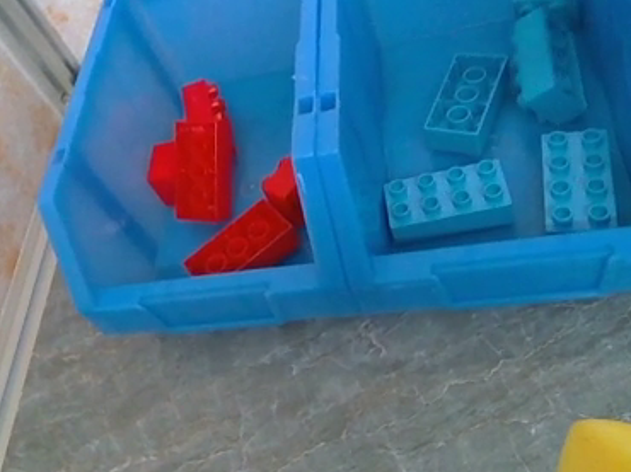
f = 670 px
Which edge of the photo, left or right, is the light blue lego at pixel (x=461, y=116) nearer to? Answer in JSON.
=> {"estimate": "right"}
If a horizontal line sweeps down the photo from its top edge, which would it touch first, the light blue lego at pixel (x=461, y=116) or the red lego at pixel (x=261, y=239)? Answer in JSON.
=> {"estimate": "the light blue lego"}
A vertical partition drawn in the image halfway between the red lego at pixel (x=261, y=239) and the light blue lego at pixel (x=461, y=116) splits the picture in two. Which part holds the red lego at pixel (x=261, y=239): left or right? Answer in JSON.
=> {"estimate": "left"}
